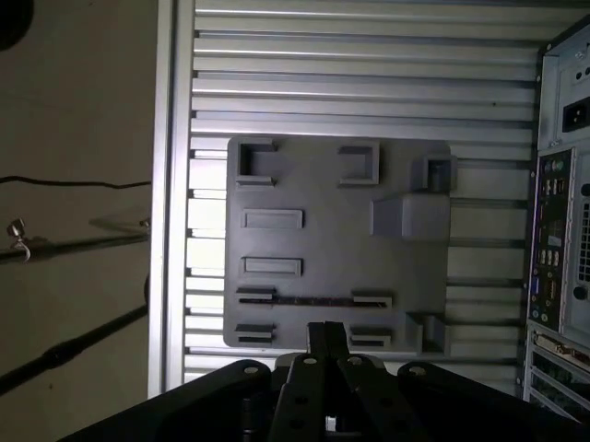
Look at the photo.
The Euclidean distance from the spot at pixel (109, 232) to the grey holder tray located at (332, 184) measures 105.3 centimetres.
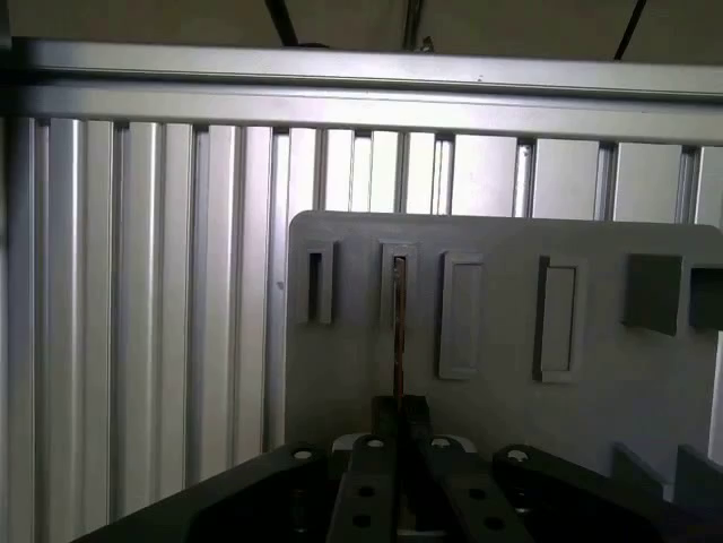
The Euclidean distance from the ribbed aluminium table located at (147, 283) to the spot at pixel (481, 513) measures 19.5 centimetres.
